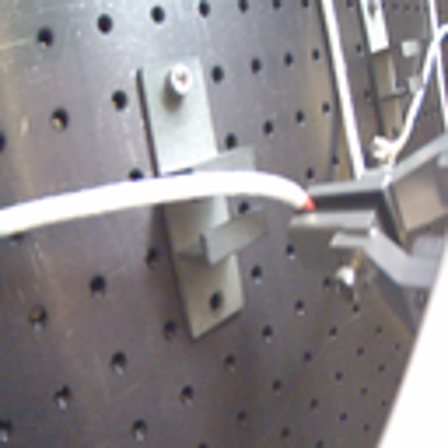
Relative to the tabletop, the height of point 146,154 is zero inches.
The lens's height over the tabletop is five inches.
